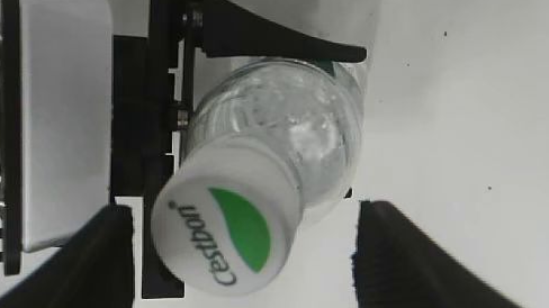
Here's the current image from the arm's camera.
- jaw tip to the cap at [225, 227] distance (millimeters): 7
